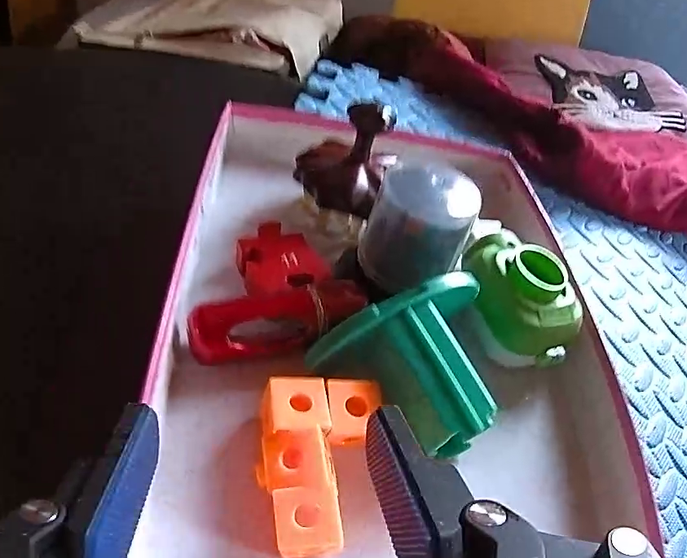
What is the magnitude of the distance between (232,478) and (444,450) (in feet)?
0.26

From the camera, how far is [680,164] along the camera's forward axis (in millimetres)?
407

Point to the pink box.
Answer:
(520,475)

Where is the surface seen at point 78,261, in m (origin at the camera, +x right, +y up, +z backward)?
(-0.136, 0.009, -0.233)

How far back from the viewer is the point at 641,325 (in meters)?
0.28

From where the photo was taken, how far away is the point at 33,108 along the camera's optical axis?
0.34 meters

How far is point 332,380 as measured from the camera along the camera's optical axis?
17.3cm

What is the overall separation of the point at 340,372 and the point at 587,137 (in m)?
0.28

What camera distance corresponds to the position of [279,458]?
0.493ft

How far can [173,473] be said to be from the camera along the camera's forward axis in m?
0.15

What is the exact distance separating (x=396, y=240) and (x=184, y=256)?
0.273 ft

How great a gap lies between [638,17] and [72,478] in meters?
1.13

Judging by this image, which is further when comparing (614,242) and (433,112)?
(433,112)

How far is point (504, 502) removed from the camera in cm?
17.6

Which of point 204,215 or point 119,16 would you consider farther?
point 119,16

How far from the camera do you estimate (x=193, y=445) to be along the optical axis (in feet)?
0.54

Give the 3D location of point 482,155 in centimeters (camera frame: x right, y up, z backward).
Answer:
(9.2, 7.9, -31.1)

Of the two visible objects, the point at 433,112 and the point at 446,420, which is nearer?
the point at 446,420
